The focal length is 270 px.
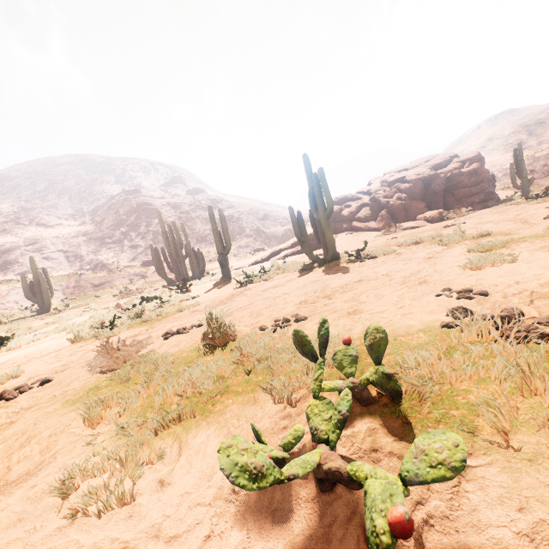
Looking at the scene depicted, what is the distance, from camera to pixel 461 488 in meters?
1.05

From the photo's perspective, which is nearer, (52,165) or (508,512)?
(508,512)

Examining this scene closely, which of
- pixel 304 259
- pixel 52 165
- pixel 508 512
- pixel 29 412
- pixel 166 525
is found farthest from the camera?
pixel 52 165

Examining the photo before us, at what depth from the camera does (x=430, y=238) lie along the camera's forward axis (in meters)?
8.78

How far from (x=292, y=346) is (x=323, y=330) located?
1.06 metres

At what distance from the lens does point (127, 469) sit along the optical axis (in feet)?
5.20

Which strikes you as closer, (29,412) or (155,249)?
(29,412)

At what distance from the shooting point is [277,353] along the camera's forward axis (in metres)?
2.58

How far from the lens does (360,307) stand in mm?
3590

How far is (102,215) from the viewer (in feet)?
197

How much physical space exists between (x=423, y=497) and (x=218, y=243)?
12.3 metres

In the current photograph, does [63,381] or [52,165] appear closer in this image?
[63,381]

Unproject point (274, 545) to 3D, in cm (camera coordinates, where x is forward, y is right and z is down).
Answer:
(104, 0, 103)

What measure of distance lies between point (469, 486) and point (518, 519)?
6.4 inches

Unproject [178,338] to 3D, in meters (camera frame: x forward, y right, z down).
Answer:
(4.50, -1.57, 1.05)

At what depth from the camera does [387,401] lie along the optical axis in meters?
1.66

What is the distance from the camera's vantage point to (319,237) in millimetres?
10250

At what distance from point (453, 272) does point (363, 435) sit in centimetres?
369

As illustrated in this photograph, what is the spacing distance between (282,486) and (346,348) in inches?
35.8

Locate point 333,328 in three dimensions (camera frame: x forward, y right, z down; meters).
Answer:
(3.14, 0.67, 0.62)

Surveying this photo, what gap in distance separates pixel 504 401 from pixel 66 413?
3530 mm

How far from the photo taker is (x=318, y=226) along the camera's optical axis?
9680 millimetres

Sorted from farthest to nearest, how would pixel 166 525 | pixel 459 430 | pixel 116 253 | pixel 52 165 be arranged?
pixel 52 165 → pixel 116 253 → pixel 459 430 → pixel 166 525
